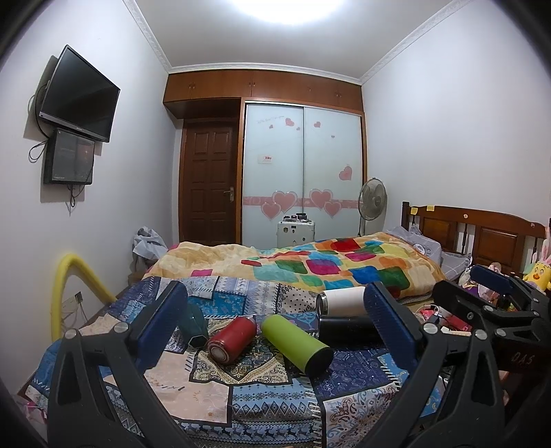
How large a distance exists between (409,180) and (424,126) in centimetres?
52.8

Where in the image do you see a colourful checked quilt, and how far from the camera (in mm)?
(327, 265), 1027 mm

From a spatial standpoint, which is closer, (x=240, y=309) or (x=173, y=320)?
(x=173, y=320)

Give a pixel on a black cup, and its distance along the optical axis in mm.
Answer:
[348, 329], 377 mm

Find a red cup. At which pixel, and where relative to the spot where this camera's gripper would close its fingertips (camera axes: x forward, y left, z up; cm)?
(232, 339), offset (21.3, 8.0, -18.3)

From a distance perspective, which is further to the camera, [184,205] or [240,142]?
[184,205]

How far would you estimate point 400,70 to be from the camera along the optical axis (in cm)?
143.9

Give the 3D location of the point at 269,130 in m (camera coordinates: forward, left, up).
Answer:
(2.275, 0.080, 1.058)

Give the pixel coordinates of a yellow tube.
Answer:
(58, 293)

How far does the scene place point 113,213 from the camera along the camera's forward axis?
1.32 metres

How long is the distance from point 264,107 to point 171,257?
2.06 m

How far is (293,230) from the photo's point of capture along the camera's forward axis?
2035 millimetres

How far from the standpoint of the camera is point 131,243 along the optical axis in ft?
5.30

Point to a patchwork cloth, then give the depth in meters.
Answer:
[262,396], 0.244 meters

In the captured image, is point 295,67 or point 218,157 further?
point 218,157

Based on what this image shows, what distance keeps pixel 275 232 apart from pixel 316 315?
1886 millimetres

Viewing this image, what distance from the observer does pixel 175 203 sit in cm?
280.3

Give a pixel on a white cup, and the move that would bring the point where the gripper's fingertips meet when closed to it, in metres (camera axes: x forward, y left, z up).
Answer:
(341, 302), offset (0.341, -0.159, -0.159)

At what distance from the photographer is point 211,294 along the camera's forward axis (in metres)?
0.69

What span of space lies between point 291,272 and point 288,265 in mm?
71

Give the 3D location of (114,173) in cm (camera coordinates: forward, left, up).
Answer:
(130.8, 129.7, 38.9)

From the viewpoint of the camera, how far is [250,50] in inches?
69.49

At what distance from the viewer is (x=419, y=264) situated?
0.97 metres
